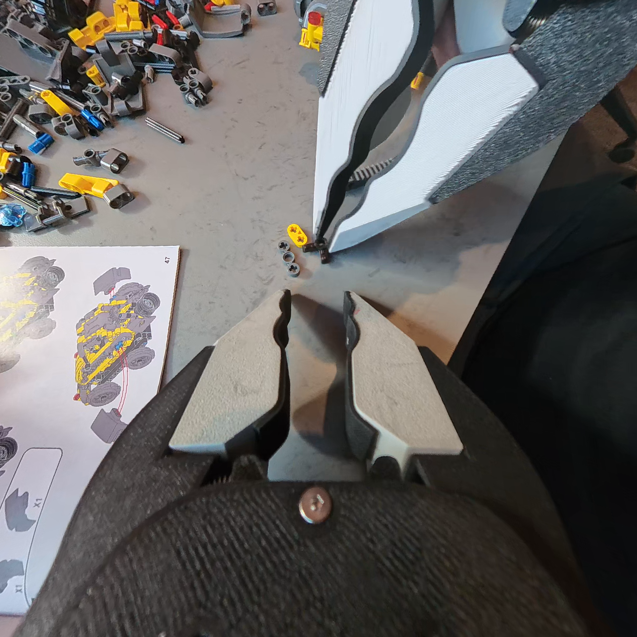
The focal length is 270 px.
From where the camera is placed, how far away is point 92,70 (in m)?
0.188

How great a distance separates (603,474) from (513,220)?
140 mm

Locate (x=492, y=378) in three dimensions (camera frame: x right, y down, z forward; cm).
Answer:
(13.2, 4.6, 20.4)

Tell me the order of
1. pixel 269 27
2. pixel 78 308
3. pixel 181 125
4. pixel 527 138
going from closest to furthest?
pixel 527 138 → pixel 78 308 → pixel 181 125 → pixel 269 27

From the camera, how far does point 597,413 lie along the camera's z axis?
5.32 inches

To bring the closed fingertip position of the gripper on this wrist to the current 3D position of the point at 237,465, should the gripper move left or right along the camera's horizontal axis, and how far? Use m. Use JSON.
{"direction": "left", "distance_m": 0.018}

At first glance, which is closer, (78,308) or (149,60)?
(78,308)

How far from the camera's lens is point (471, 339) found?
242 millimetres

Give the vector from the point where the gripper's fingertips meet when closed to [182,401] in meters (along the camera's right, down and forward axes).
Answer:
(-0.037, 0.038, -0.078)

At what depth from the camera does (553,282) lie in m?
0.209

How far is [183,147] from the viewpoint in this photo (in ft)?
0.599

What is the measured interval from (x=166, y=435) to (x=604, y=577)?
187 mm

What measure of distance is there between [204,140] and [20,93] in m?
0.137

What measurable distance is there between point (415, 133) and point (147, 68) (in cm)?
21.8

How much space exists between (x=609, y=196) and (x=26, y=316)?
468mm

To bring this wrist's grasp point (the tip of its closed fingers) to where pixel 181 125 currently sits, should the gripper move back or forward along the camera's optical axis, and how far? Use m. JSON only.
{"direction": "forward", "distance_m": 0.035}

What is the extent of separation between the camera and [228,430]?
0.219 ft

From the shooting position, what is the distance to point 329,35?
0.097 meters

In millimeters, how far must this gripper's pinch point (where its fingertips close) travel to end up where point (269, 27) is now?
223

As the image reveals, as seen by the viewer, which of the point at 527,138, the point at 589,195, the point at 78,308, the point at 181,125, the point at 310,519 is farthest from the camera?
the point at 589,195

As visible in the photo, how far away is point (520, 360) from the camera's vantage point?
0.617 feet

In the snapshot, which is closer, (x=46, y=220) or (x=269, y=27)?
(x=46, y=220)

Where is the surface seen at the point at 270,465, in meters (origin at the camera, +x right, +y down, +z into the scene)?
(-0.024, 0.074, 0.135)

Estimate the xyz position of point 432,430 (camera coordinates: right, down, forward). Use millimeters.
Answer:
(29, 28, 67)

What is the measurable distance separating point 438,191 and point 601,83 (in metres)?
0.044

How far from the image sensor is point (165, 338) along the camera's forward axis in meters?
0.150

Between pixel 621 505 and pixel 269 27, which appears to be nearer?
pixel 621 505
